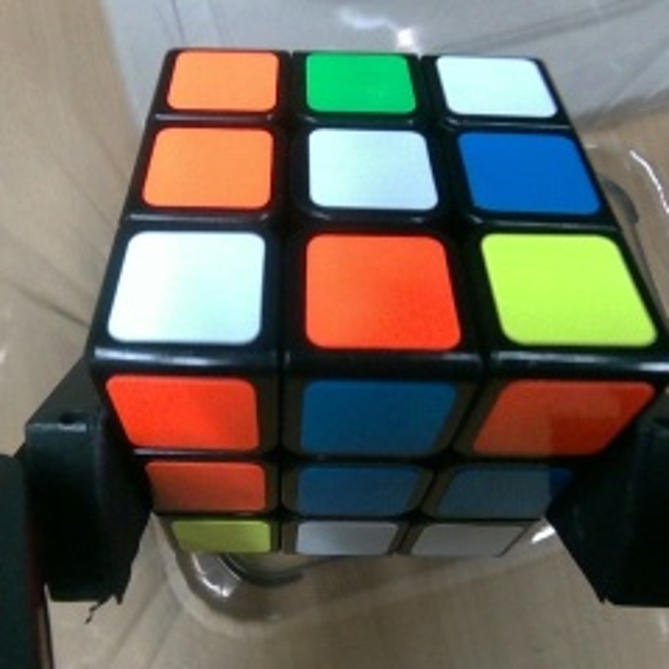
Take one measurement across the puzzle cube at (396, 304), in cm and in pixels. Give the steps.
True span ≈ 6.5 cm
Endpoints: (102, 299), (657, 309)
Span in the image = √((657 − 102)² + (309 − 299)²) = 555 px
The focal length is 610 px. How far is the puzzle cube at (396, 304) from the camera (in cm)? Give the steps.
Distance from the camera = focal length × true span / span in the image = 610 × 6.5 / 555 = 7.1 cm
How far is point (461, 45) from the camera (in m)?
0.225
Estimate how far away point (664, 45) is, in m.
0.228
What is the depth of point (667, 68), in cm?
22.7
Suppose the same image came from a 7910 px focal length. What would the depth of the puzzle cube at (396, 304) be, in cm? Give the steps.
Distance from the camera = focal length × true span / span in the image = 7910 × 6.5 / 555 = 92.6 cm
